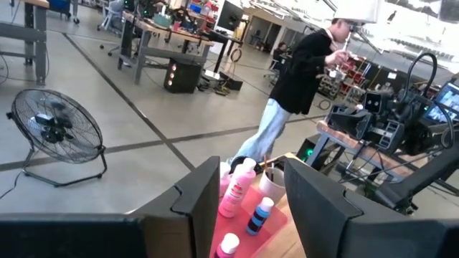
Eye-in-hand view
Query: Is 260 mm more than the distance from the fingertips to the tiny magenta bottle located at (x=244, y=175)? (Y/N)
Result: N
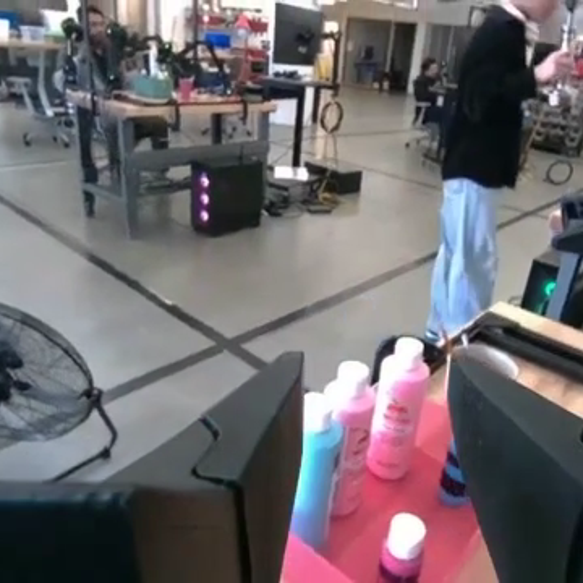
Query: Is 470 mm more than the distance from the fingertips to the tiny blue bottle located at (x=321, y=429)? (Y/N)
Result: Y
